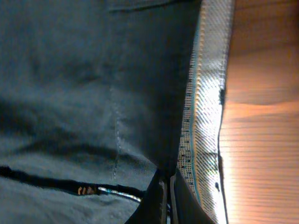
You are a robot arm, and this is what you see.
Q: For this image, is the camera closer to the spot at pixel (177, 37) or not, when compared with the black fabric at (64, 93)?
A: Yes
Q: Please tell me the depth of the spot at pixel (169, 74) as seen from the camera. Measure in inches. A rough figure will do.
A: 6 inches
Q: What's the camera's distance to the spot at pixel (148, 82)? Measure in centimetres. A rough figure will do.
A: 15 centimetres
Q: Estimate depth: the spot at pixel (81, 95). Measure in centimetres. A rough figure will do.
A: 17 centimetres
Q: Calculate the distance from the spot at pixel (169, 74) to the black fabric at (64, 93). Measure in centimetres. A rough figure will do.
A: 9 centimetres
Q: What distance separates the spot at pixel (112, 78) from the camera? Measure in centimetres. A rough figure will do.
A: 16 centimetres
